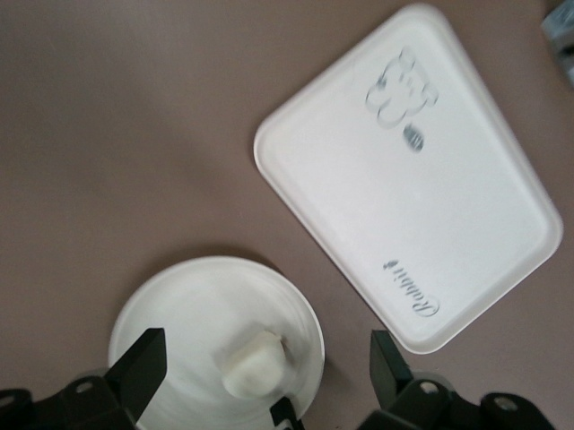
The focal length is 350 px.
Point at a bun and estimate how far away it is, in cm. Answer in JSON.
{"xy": [256, 363], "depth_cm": 34.8}
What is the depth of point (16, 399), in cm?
10.2
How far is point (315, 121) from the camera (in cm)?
32.0
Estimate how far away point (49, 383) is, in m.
0.33
